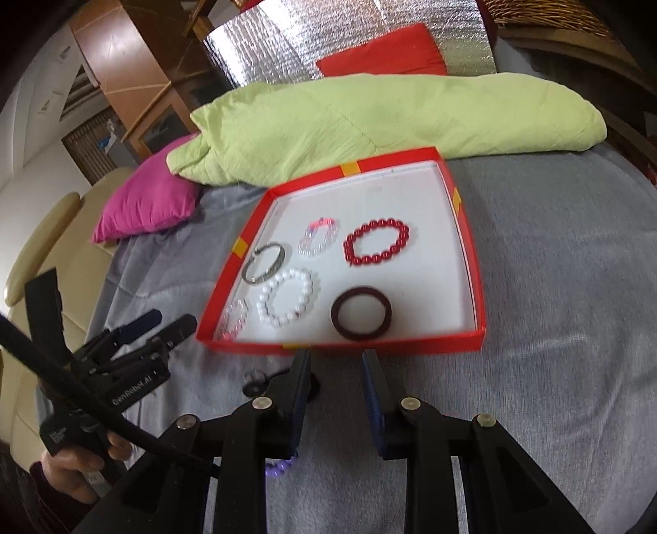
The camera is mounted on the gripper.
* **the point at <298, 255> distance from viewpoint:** 287 mm
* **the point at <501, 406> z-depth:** 123 mm
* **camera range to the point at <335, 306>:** 213 mm
